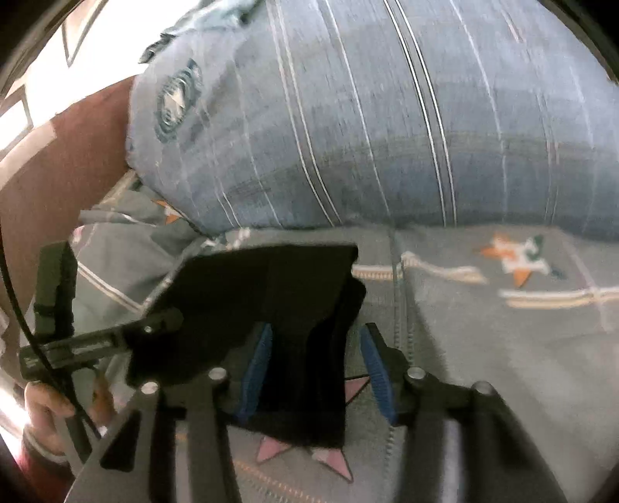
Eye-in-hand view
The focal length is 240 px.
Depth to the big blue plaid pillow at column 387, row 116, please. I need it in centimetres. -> 21.9 centimeters
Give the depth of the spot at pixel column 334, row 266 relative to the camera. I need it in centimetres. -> 14.8 centimeters
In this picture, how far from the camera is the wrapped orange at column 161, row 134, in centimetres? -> not in view
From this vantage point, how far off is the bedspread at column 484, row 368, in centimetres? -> 11.8 centimeters
